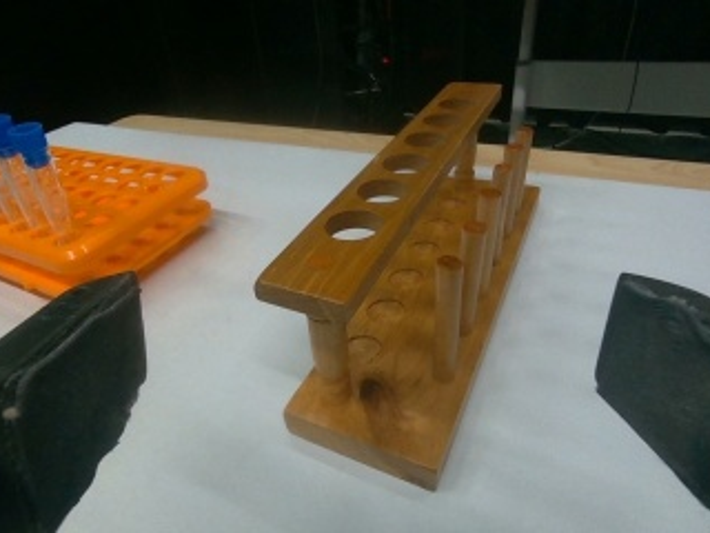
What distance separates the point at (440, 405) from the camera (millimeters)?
The distance between the lens and the point at (440, 405) is 201 millimetres.
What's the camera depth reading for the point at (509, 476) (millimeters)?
Measured from the camera, the point at (509, 476) is 190 millimetres away.
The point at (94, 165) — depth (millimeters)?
In camera coordinates, the point at (94, 165) has a depth of 367 millimetres.
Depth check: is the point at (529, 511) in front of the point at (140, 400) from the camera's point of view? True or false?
true
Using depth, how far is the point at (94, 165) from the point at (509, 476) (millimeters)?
The estimated distance from the point at (509, 476) to the point at (94, 165) is 358 millimetres.
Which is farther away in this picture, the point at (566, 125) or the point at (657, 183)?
Of the point at (566, 125) and the point at (657, 183), the one farther from the camera is the point at (566, 125).
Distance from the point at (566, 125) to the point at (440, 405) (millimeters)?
Taking depth into account, the point at (440, 405) and the point at (566, 125) are 2118 millimetres apart.
